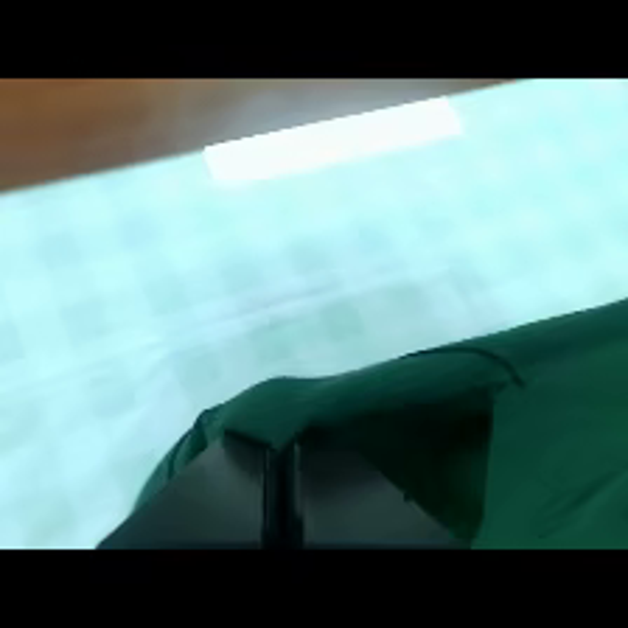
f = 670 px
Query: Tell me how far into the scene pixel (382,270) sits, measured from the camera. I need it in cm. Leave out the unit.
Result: 71.3
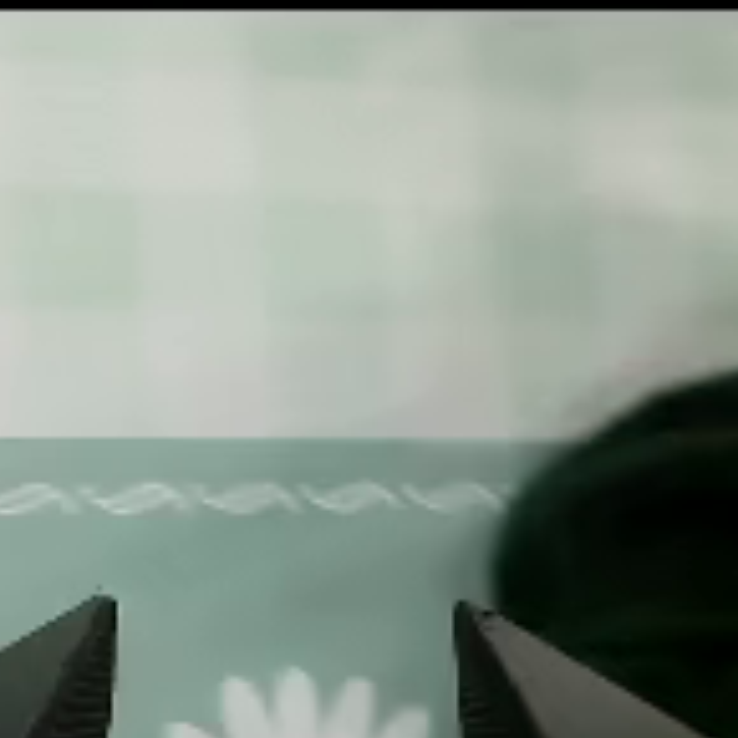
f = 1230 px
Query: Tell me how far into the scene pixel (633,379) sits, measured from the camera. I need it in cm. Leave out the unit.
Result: 42.8
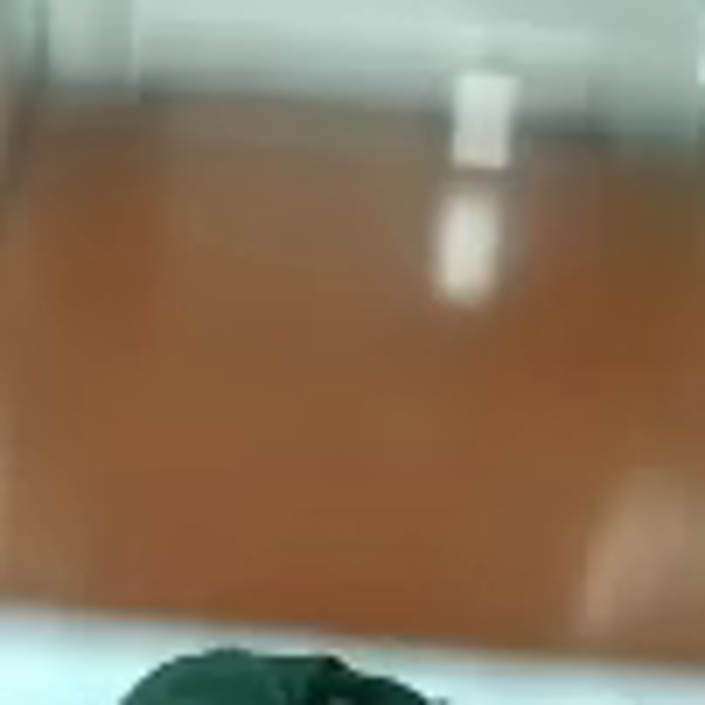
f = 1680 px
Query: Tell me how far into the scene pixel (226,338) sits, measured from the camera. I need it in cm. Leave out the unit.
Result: 112.3
